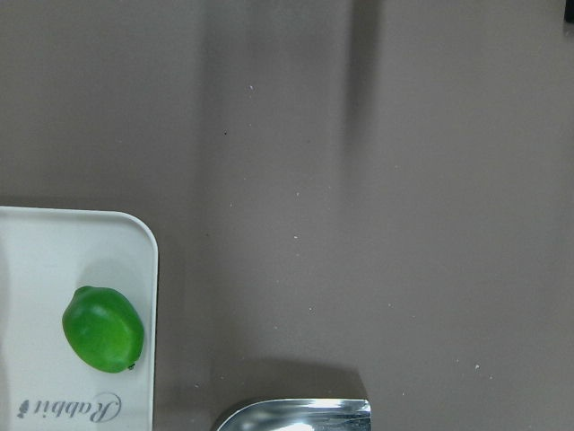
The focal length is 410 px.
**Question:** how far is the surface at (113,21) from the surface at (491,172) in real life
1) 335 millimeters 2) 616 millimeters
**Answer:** 1) 335 millimeters

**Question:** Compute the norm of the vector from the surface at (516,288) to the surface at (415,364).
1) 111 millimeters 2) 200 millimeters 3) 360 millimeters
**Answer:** 1) 111 millimeters

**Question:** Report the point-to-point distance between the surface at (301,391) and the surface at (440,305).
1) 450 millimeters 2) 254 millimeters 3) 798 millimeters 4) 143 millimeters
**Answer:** 4) 143 millimeters

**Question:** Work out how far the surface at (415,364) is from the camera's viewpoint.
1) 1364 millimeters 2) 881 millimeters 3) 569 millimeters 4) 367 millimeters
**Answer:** 4) 367 millimeters

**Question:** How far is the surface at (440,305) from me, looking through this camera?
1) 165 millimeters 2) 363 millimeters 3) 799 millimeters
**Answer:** 2) 363 millimeters

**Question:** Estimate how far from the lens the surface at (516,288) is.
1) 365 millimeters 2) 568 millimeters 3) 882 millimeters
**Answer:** 1) 365 millimeters

